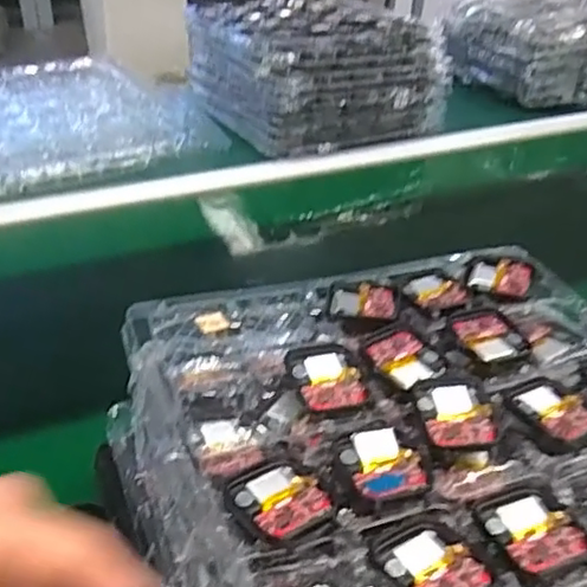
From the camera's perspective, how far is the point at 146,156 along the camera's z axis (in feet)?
2.749

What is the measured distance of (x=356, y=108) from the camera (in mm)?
886

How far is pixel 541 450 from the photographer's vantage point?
330 millimetres

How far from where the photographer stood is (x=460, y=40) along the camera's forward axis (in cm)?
114.1

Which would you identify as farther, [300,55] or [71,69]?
[71,69]

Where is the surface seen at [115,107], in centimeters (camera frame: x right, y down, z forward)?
(-22.0, -23.0, 87.7)

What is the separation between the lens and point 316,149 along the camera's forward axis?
0.898m

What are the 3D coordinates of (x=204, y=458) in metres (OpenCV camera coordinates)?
(-0.041, 0.076, 0.324)

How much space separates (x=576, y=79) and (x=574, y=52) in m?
0.043

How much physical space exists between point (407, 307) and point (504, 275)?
7.6 centimetres

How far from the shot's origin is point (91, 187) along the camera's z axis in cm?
80.7

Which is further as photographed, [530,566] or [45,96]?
[45,96]

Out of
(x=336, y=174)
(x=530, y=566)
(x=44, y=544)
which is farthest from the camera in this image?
(x=336, y=174)

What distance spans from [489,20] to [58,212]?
2.351ft

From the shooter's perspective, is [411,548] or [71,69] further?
[71,69]

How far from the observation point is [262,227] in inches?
36.52

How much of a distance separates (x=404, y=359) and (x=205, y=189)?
52.9cm

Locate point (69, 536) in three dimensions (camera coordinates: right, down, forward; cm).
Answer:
(-6.0, 6.5, 18.7)

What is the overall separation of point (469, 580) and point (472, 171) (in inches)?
36.89

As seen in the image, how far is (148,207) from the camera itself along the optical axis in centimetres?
81.5

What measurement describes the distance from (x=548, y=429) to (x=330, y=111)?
62.4 cm

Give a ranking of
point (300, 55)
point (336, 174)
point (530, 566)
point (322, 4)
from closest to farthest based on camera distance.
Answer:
point (530, 566) < point (300, 55) < point (336, 174) < point (322, 4)

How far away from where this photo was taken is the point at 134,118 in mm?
852
